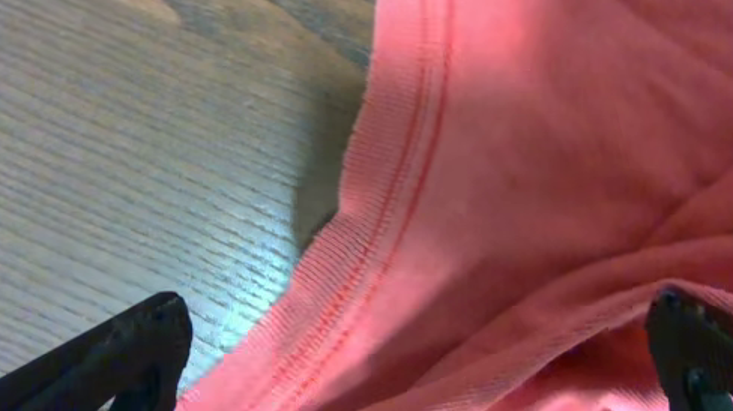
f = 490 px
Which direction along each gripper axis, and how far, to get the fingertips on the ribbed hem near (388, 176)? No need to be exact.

0 inches to the left; 0 inches up; 2 inches forward

